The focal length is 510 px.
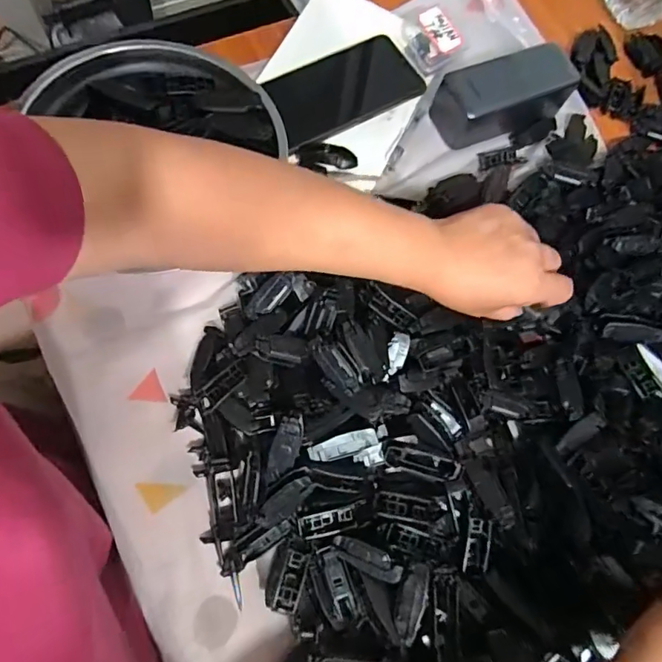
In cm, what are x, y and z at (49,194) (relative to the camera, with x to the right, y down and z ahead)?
(-11.5, -5.6, 20.8)

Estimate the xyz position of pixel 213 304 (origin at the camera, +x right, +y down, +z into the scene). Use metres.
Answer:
(-0.095, -0.021, 0.410)

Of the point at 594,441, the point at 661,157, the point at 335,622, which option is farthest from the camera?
the point at 661,157

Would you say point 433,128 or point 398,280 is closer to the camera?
point 398,280

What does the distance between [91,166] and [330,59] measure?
33.8 centimetres

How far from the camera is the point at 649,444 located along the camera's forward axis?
37.9 cm

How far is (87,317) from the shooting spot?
0.402m

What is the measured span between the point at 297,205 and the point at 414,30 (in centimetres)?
32.8

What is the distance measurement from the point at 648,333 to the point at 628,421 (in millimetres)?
72

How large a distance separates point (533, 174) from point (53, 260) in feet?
1.358

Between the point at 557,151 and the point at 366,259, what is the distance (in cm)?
28.4

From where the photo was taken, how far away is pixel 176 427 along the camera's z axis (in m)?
0.382

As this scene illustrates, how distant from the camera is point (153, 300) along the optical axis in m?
0.409

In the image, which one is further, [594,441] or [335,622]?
[594,441]

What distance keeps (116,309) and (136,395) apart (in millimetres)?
76

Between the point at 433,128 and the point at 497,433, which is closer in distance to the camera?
the point at 497,433

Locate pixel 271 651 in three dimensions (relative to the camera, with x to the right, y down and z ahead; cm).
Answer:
(-4.2, 22.4, 35.5)

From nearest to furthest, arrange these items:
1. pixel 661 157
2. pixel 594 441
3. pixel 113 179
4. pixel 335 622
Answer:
pixel 113 179 < pixel 335 622 < pixel 594 441 < pixel 661 157

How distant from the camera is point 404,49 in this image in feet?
1.656

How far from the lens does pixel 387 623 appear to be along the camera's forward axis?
334 mm

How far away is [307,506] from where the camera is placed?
1.156ft

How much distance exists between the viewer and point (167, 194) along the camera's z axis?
253mm

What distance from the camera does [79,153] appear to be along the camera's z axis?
232 millimetres
